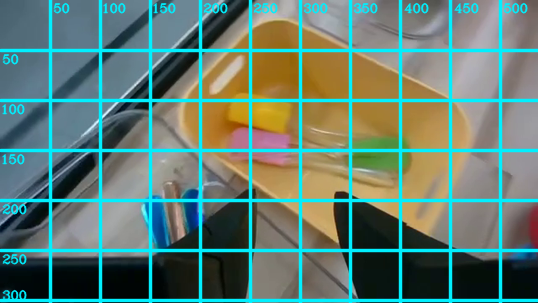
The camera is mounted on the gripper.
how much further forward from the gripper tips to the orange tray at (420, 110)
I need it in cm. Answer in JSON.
{"answer_cm": 13.7}
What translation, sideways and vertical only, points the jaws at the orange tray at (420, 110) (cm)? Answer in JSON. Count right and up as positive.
{"right_cm": 11.8, "up_cm": 1.1}
